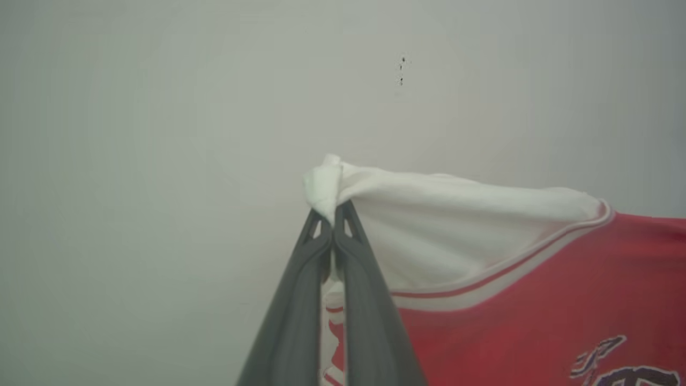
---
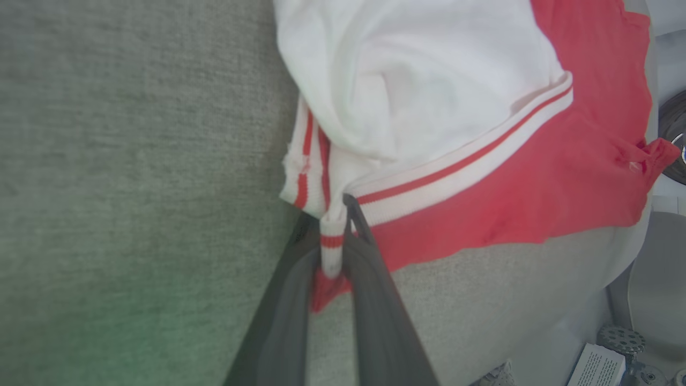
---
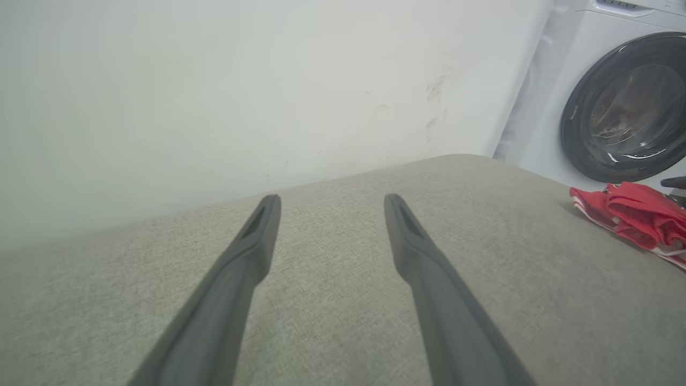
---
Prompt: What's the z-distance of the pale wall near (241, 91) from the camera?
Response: 40.3 centimetres

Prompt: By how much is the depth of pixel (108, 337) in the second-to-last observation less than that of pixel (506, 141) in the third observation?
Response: 86.8 centimetres

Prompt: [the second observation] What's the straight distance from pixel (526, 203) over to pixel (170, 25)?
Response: 19.9 centimetres

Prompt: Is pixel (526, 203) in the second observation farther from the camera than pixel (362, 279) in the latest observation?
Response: no

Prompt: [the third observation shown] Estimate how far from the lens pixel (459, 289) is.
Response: 6.3 centimetres

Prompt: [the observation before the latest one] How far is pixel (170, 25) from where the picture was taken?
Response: 7.0 centimetres

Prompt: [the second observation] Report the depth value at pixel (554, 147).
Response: 17.0 centimetres

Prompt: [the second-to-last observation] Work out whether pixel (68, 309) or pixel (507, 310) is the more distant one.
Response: pixel (507, 310)

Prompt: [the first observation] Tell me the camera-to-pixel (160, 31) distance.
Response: 35.6 centimetres

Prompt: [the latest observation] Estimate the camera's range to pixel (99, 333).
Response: 14.4 centimetres

